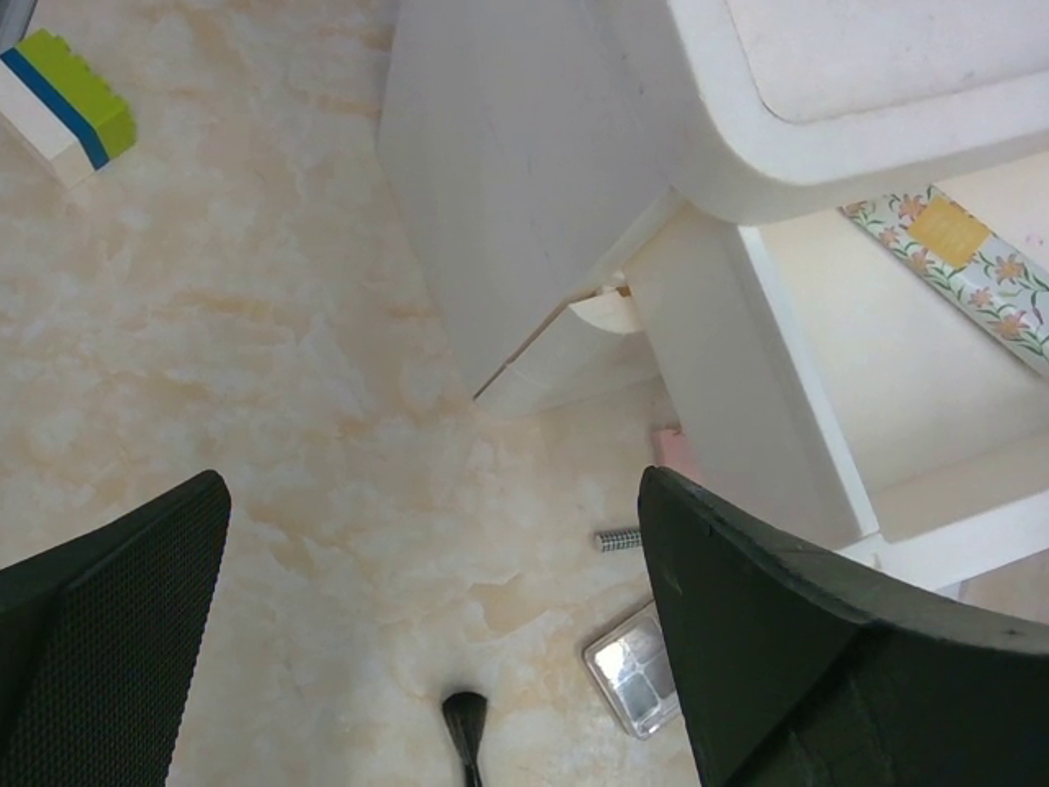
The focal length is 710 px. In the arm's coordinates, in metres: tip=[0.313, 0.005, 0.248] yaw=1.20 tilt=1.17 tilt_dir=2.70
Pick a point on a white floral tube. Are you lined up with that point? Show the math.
White floral tube: at (1017, 302)
Going straight down, the gripper lands at: (359, 560)
Offset right in the image ≈ 0.222 m
Offset up in the image ≈ 0.081 m
Image right, in the arm's axes = (cos(yaw), sin(yaw)) = (cos(1.20), sin(1.20)) = (0.362, 0.932)
Image up, in the arm's axes = (-sin(yaw), cos(yaw)) = (-0.932, 0.362)
Move = offset right × image right + offset up × image up = 0.222 × (0.362, 0.932) + 0.081 × (-0.932, 0.362) = (0.005, 0.236) m
New position = tip + move = (0.313, 0.005) + (0.005, 0.236) = (0.318, 0.241) m
Length of the move = √(0.005² + 0.236²) = 0.236 m
Lined up (within 0.02 m)? 0.236 ≥ 0.02, so no
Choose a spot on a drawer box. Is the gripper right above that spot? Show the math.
Drawer box: at (877, 430)
Going straight down, the gripper lands at: (359, 560)
Offset right in the image ≈ 0.171 m
Offset up in the image ≈ 0.035 m
Image right, in the arm's axes = (cos(yaw), sin(yaw)) = (cos(1.20), sin(1.20)) = (0.362, 0.932)
Image up, in the arm's axes = (-sin(yaw), cos(yaw)) = (-0.932, 0.362)
Move = offset right × image right + offset up × image up = 0.171 × (0.362, 0.932) + 0.035 × (-0.932, 0.362) = (0.029, 0.172) m
New position = tip + move = (0.313, 0.005) + (0.029, 0.172) = (0.342, 0.177) m
Length of the move = √(0.029² + 0.172²) = 0.174 m
Lined up (within 0.02 m)? 0.174 ≥ 0.02, so no
